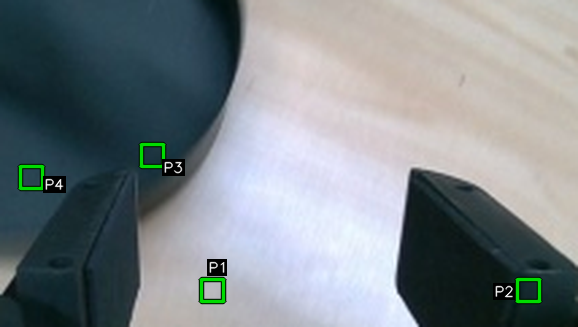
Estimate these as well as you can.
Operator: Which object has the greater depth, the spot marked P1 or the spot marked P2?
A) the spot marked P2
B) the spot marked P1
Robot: B
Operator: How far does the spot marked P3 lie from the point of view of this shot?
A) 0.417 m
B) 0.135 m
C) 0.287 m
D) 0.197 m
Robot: D
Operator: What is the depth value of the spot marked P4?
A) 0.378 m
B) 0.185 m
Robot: B
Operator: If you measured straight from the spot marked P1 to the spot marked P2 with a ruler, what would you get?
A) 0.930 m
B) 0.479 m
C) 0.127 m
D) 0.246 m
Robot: C
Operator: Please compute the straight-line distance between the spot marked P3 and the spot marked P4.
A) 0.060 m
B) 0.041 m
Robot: B
